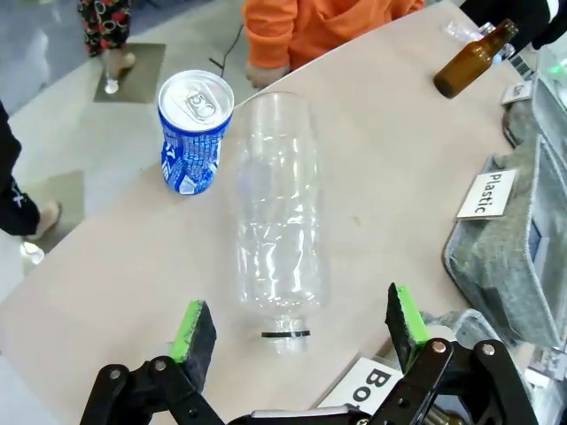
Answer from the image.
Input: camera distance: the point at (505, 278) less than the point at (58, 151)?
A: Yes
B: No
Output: A
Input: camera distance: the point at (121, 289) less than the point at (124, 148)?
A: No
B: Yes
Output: B
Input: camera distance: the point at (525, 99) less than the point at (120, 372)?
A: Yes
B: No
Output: B
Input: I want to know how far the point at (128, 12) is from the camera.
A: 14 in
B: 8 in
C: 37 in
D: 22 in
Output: C
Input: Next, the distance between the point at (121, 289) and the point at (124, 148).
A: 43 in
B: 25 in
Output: A
